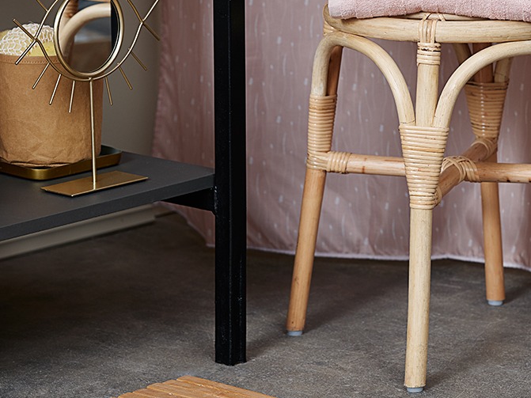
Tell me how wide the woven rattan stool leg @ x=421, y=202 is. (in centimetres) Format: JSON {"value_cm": 2.9}
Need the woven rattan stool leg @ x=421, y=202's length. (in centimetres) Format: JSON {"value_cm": 43.0}
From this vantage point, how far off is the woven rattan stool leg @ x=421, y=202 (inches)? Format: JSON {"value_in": 68.7}
